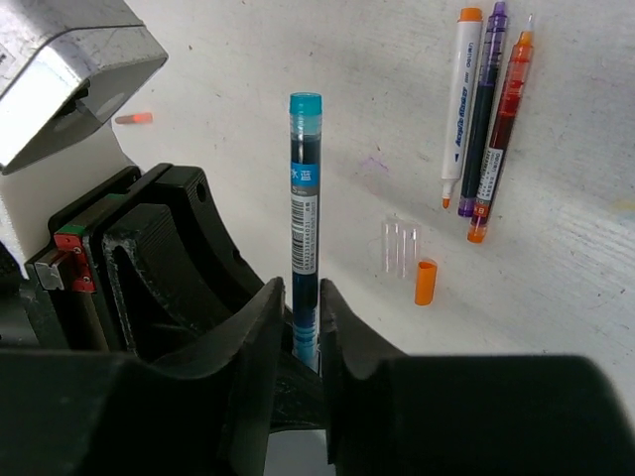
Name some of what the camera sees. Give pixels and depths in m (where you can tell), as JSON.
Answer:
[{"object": "red-orange pen", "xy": [500, 129], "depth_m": 0.210}, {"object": "purple pen", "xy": [483, 110], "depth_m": 0.214}, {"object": "loose orange cap", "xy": [425, 282], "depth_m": 0.273}, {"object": "white marker", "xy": [460, 98], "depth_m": 0.220}, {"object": "blue pen", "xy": [304, 198], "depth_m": 0.127}, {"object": "clear cap", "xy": [400, 248]}]

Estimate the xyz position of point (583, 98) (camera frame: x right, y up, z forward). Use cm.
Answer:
(13.0, 7.1, 18.7)

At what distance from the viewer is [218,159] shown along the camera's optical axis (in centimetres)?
43.7

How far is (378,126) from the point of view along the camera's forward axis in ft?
0.90

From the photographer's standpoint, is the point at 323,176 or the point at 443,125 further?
the point at 323,176

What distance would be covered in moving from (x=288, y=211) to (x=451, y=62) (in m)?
0.20

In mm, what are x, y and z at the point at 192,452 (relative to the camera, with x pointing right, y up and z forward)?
(-19, -31, 58)

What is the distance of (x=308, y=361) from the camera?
15.9 cm

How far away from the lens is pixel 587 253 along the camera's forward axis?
0.20m

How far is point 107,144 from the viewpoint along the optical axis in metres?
0.14

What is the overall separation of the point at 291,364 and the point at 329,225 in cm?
19.8

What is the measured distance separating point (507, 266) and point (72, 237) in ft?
0.74

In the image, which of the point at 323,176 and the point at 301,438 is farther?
the point at 301,438

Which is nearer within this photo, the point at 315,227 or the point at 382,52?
the point at 315,227

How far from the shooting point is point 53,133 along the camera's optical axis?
104 mm

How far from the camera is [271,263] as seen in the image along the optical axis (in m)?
0.42

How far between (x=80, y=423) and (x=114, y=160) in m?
0.14

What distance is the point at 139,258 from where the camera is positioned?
0.11m
